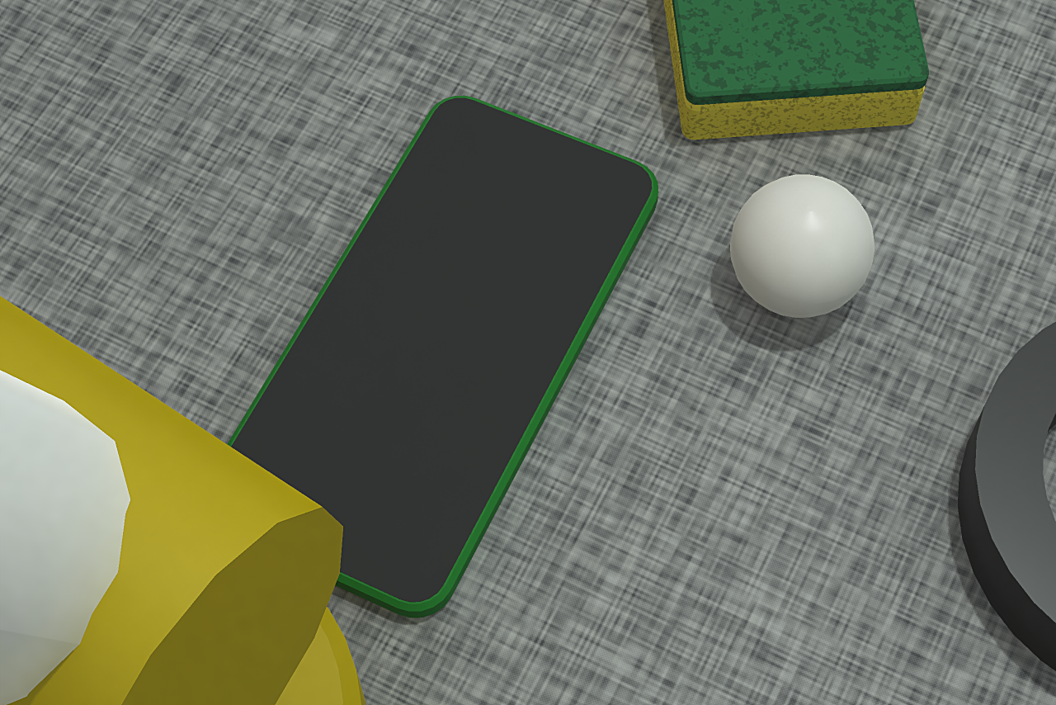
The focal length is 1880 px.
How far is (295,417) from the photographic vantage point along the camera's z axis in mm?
513

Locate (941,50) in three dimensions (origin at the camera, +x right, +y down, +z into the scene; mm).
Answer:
(127, -93, 578)

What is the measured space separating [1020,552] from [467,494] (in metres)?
0.144

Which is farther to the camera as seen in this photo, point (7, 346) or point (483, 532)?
point (483, 532)

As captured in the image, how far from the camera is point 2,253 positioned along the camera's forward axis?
21.58 inches

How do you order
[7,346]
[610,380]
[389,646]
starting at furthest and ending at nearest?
[610,380], [389,646], [7,346]

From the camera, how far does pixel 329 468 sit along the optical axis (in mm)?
506

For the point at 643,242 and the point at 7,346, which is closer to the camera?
the point at 7,346

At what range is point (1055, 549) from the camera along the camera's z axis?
0.476 meters

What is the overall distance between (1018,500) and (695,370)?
9.7cm

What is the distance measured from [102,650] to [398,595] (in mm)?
180

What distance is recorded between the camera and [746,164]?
559mm

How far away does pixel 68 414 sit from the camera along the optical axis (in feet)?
1.064

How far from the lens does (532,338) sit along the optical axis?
52.3 cm

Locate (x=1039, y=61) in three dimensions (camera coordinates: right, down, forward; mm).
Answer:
(157, -89, 575)

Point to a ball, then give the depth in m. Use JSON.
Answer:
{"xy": [802, 246], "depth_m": 0.503}

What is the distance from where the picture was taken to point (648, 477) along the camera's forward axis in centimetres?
51.2

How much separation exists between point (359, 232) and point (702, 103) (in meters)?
0.106
